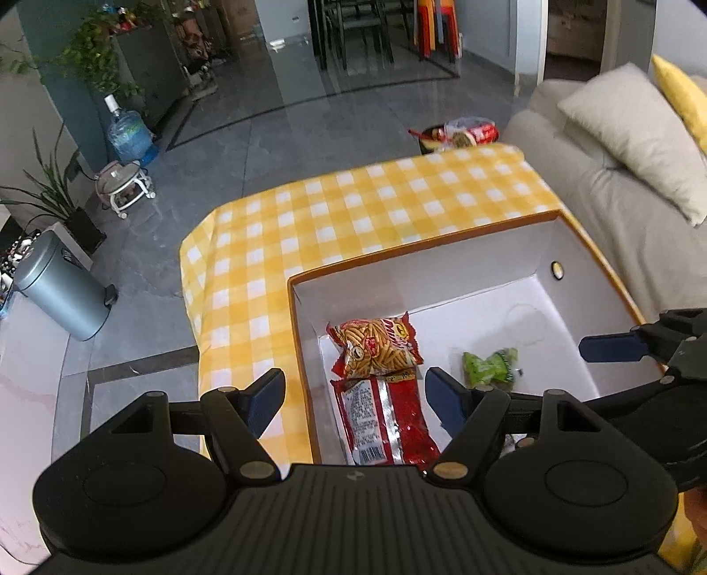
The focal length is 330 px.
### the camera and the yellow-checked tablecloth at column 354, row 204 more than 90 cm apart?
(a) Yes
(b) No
b

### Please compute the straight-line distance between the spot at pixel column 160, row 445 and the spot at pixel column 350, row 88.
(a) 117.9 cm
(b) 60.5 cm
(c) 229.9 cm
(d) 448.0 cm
c

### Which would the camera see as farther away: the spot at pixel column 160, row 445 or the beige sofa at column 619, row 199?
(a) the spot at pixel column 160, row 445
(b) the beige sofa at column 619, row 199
b

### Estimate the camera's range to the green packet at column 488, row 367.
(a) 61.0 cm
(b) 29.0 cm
b

